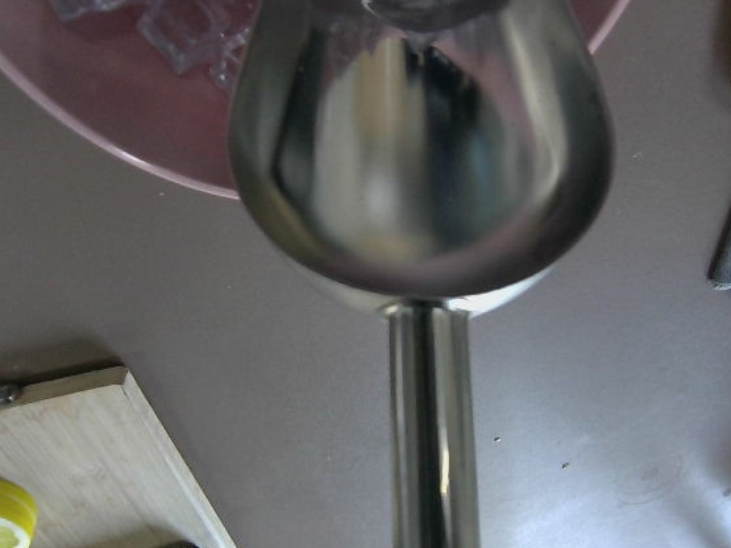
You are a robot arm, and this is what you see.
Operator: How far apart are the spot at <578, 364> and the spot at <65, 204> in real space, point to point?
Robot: ~32.7 cm
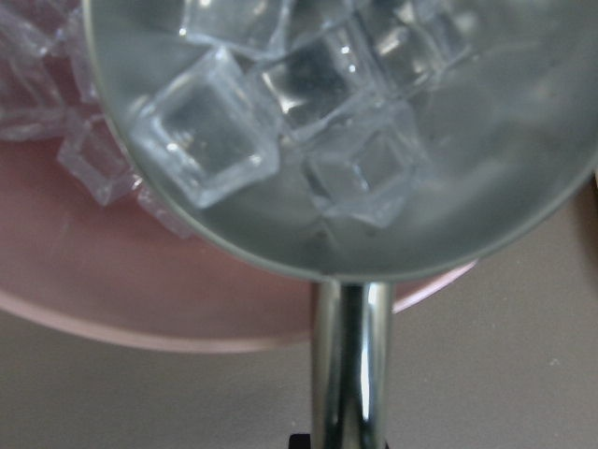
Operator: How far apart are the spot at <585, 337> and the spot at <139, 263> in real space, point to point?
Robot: ~21.7 cm
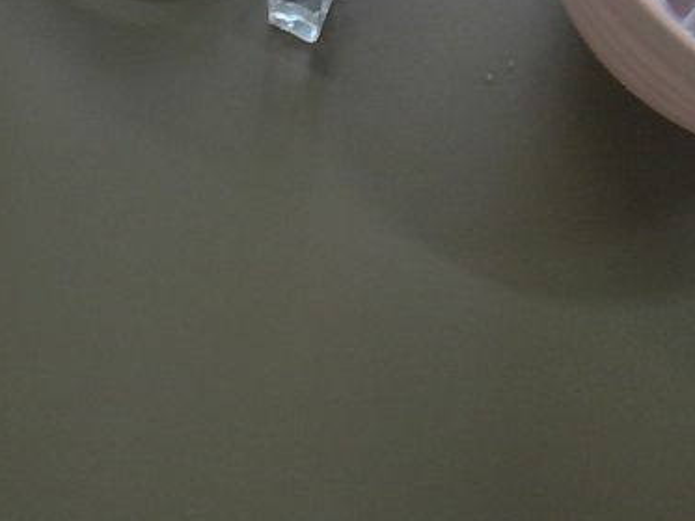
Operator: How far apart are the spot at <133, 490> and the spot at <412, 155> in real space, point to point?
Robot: ~15.9 cm
